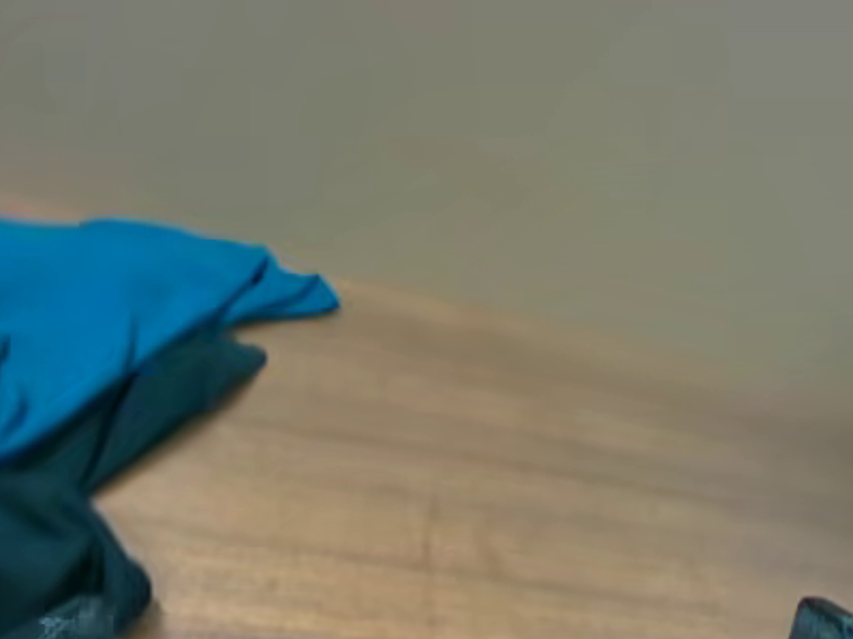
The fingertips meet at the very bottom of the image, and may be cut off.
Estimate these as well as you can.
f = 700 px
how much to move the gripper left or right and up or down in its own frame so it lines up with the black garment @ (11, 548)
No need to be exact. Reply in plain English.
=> The alignment correction needed for the black garment @ (11, 548) in gripper coordinates is 16 centimetres left and 8 centimetres down.
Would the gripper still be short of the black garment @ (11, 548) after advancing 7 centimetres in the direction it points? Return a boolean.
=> True
